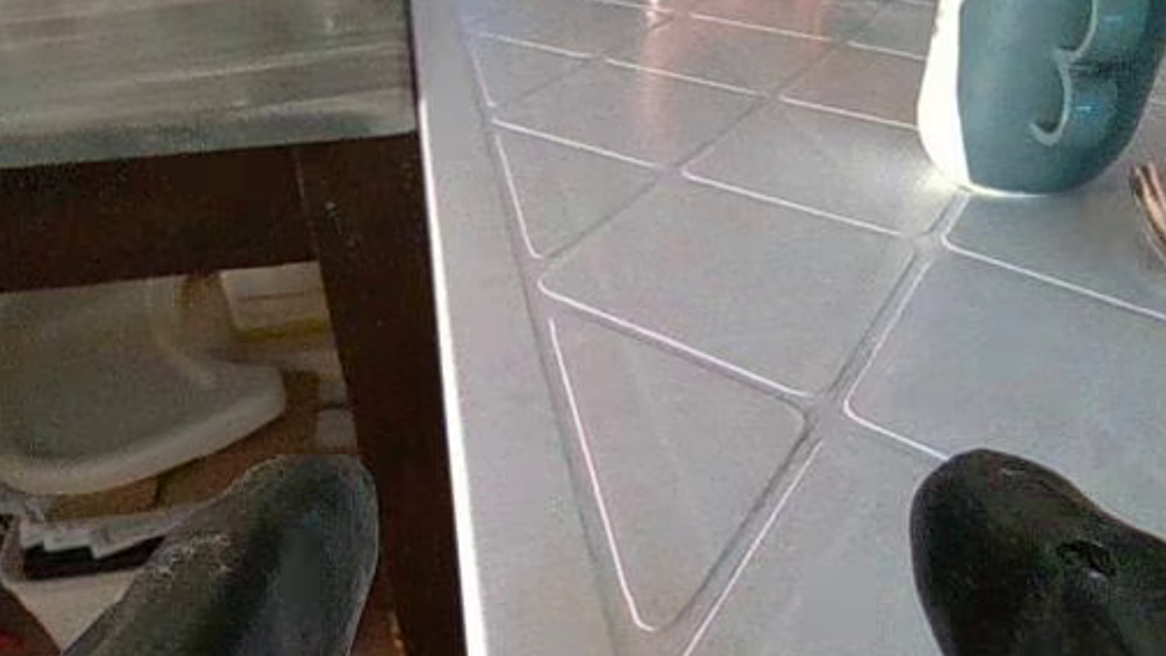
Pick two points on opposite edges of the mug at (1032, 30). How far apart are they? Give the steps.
Real size: about 7.5 cm
Endpoints: (936, 8), (1160, 60)
Size in pixels = sqrt((1160 - 936)^2 + (60 - 8)^2) = 230 px
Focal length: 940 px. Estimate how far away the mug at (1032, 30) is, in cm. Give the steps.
Depth = focal length * real size / size in pixels = 940 * 7.5 / 230 = 30.7 cm
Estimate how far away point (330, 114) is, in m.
0.447
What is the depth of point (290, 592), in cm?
7.8
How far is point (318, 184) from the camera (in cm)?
47.9
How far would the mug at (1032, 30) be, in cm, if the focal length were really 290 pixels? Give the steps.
Depth = focal length * real size / size in pixels = 290 * 7.5 / 230 = 9.5 cm
